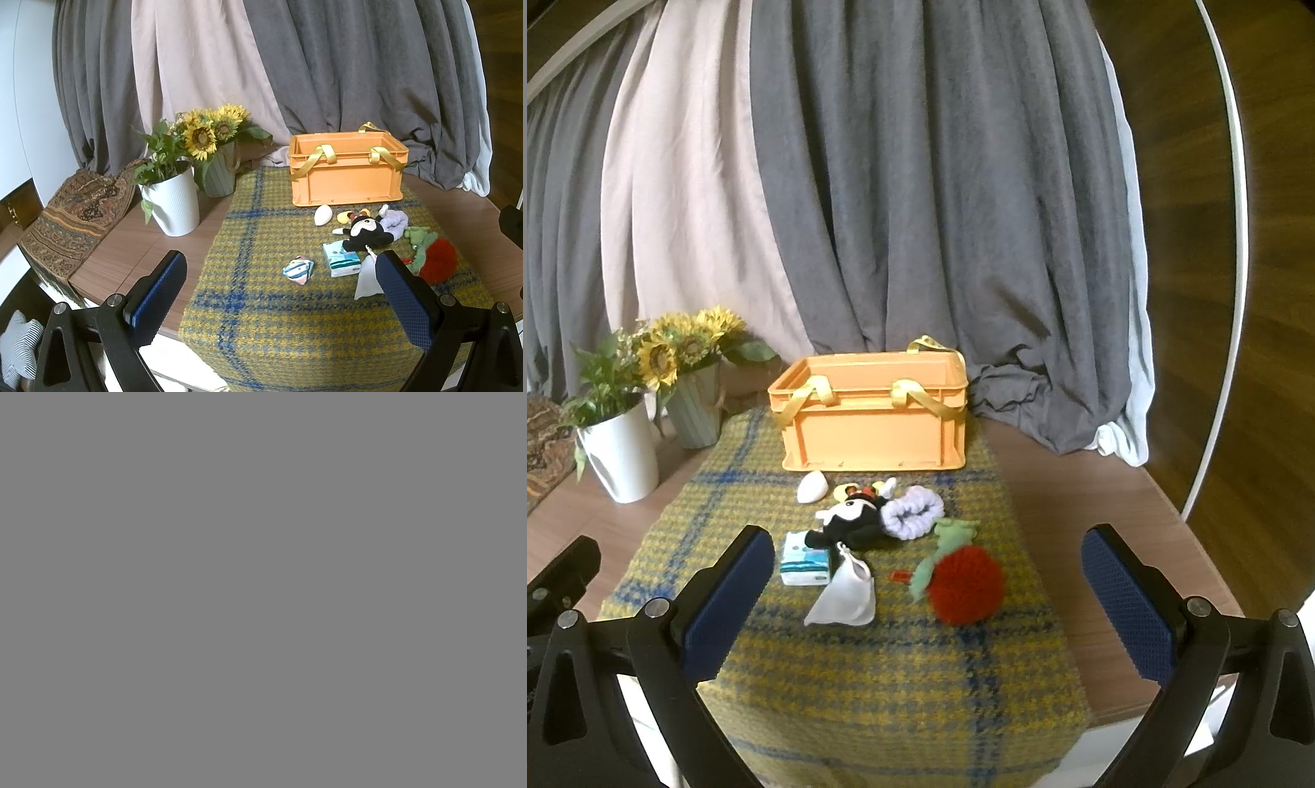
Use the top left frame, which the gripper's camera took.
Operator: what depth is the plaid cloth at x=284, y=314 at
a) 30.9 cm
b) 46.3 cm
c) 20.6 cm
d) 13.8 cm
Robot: a
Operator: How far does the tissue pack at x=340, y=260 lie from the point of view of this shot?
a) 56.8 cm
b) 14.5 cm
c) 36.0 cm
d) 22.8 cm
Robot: c
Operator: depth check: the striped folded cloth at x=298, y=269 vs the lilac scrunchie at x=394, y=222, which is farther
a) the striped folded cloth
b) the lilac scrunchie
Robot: b
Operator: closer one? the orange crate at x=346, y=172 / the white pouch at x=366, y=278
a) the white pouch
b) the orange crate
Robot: a
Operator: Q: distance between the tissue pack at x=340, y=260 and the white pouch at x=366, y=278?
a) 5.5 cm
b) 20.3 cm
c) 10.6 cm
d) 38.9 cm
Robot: a
